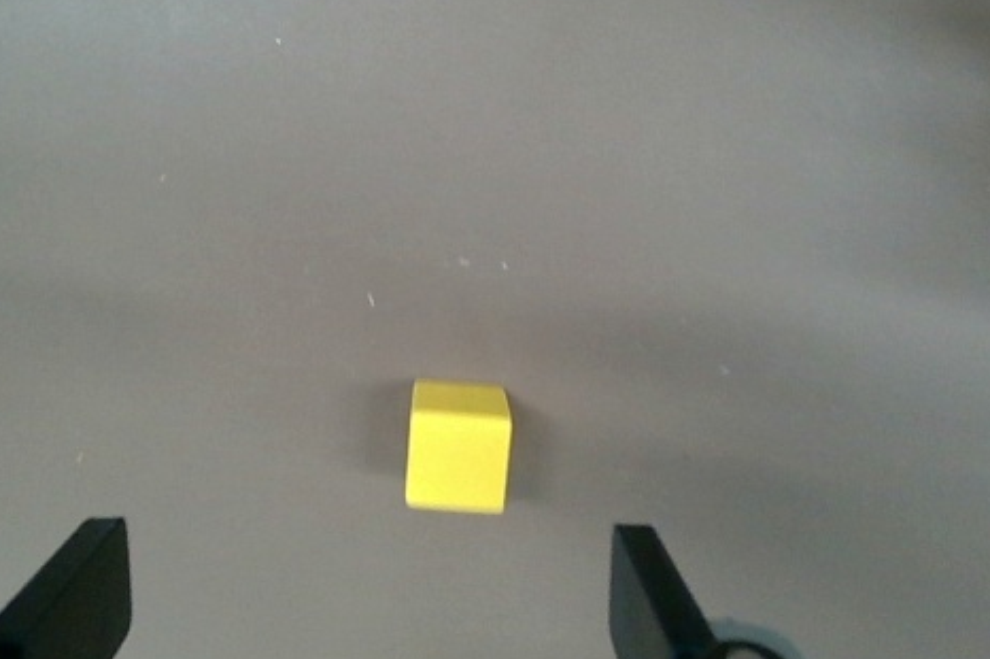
Do you know how wide the yellow block @ (462,421) is? A rough figure will do. Use a full sentence. Answer: The width of the yellow block @ (462,421) is 2 inches.
How much distance separates the camera from the yellow block @ (462,421)? A rough figure will do. Use a full sentence. Answer: The estimated depth of the yellow block @ (462,421) from the camera is 16 inches.
